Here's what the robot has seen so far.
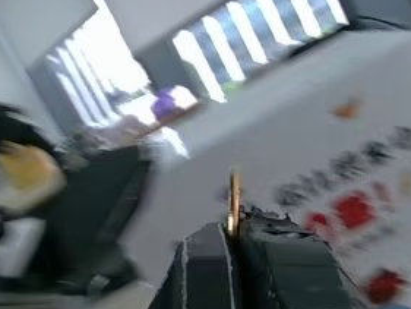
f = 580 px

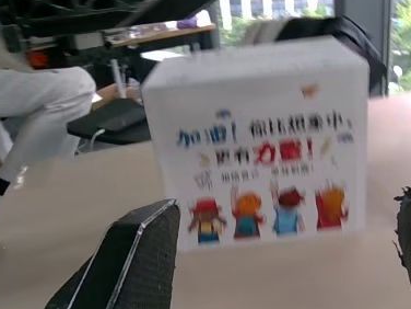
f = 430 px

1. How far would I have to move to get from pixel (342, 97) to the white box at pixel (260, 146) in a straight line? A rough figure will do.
~68 mm
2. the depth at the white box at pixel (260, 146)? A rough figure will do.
~318 mm
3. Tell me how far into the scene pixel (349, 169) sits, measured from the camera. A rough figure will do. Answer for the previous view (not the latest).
~253 mm
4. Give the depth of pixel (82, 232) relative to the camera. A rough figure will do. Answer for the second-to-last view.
~181 mm
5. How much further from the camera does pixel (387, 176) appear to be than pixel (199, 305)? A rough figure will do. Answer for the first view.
~187 mm
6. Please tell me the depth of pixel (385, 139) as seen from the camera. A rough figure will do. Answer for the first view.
~249 mm
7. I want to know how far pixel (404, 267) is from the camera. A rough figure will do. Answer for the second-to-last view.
~266 mm
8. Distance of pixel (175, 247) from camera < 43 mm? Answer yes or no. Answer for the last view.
no
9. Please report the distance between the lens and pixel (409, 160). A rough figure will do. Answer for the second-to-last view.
~251 mm
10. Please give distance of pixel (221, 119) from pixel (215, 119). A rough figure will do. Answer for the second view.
~5 mm
